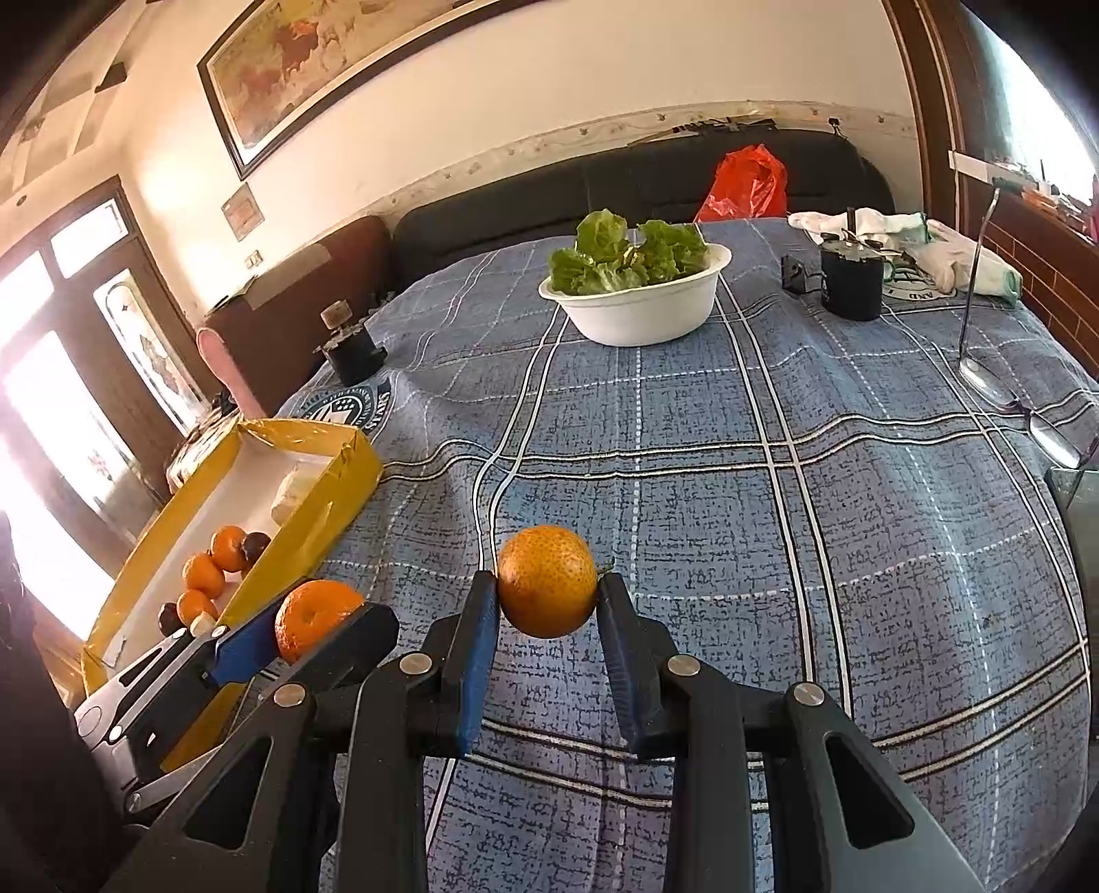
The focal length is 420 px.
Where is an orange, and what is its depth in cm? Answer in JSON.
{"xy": [547, 578], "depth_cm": 11.2}
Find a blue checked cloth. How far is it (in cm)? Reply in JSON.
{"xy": [795, 488], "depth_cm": 18.0}
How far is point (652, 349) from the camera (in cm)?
29.0
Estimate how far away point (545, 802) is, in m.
0.12
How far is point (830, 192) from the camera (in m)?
0.87
